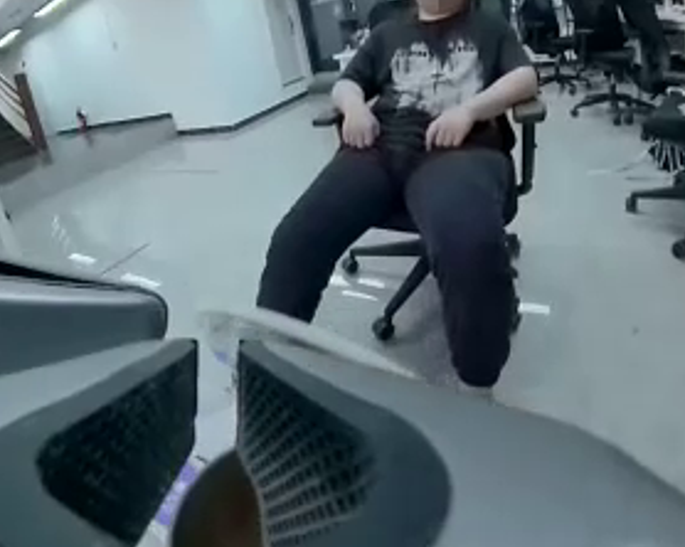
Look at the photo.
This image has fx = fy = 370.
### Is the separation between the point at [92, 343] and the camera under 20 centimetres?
Yes.

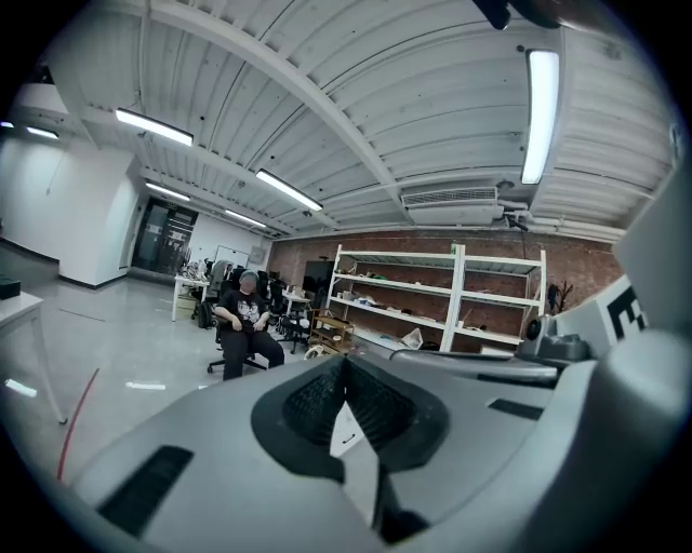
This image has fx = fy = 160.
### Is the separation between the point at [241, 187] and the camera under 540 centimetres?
Yes.

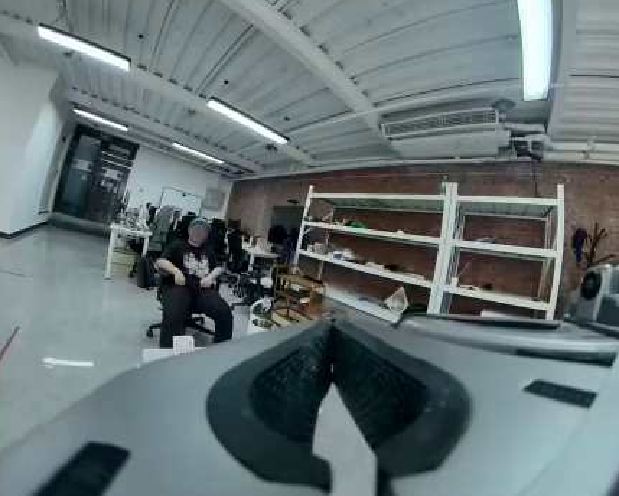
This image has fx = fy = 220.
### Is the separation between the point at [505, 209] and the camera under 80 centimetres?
No.

